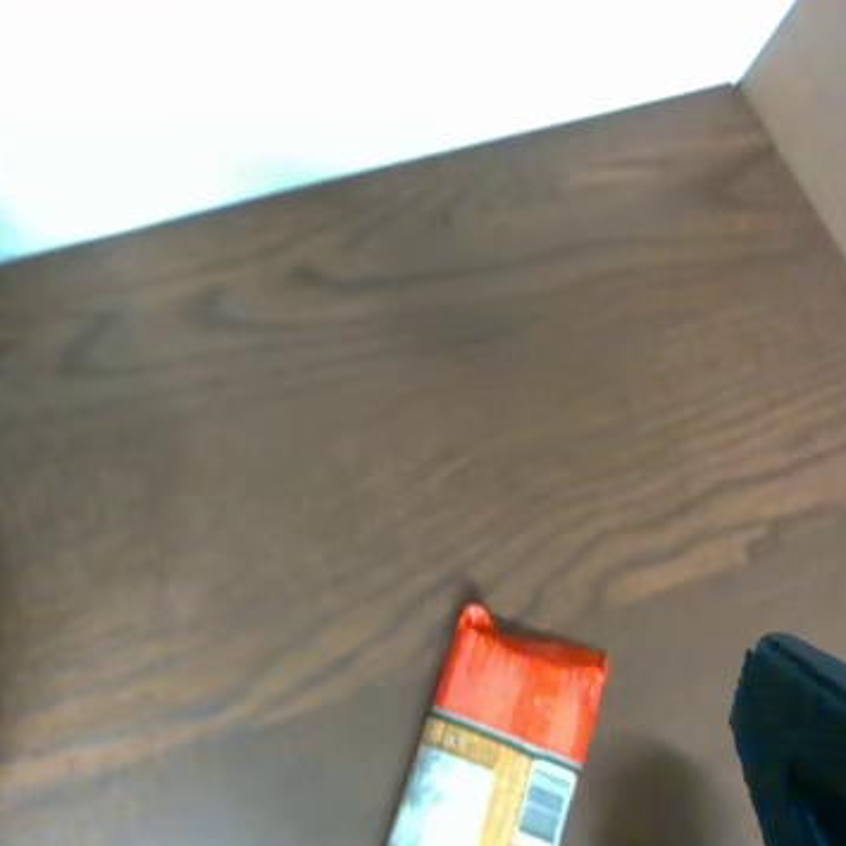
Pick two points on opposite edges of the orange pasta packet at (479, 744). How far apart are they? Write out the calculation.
Actual size ≈ 8.6 cm
Edges: (424, 727), (578, 776)
Size in the image = sqrt((578 - 424)^2 + (776 - 727)^2) = 162 px
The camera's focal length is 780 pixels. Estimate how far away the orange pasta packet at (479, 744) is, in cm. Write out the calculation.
Distance from the camera = focal length * actual size / size in the image = 780 * 8.6 / 162 = 41.4 cm
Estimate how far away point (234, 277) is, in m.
0.55
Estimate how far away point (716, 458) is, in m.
0.50
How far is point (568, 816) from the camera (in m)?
0.43
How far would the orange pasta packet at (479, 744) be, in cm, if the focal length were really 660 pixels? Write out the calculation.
Distance from the camera = focal length * actual size / size in the image = 660 * 8.6 / 162 = 35.0 cm
